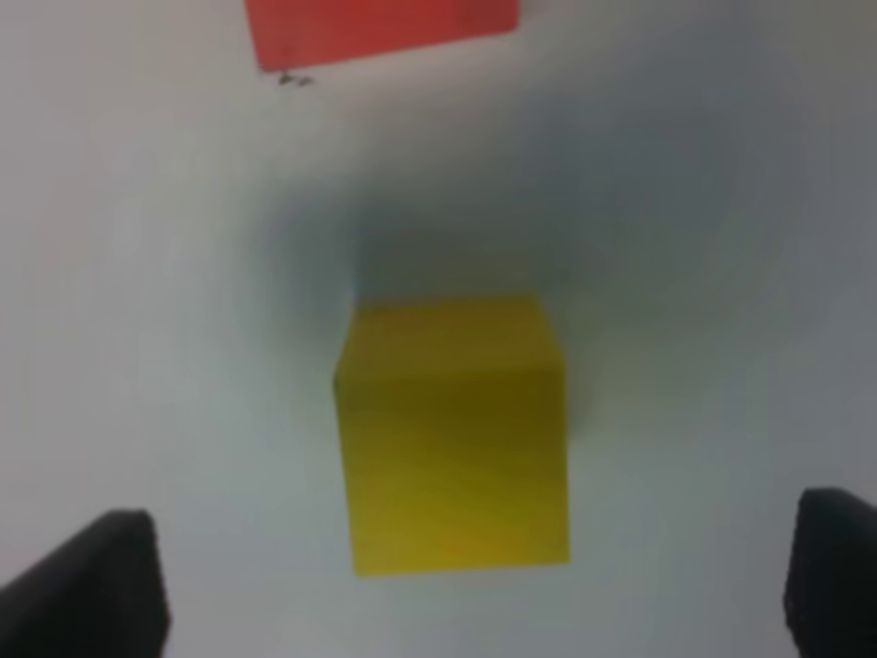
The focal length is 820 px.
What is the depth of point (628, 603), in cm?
20.8
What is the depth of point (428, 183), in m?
0.173
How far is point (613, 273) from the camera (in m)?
0.179
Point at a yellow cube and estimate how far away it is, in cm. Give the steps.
Location: (455, 433)
Edges: (340, 441), (566, 427)
Apparent size = √((566 - 340)² + (441 - 427)²) = 226 px
Physical size ≈ 4.1 cm
Distance = focal length · physical size / apparent size = 820 · 4.1 / 226 = 14.9 cm
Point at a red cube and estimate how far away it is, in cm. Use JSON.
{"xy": [377, 28], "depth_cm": 13.0}
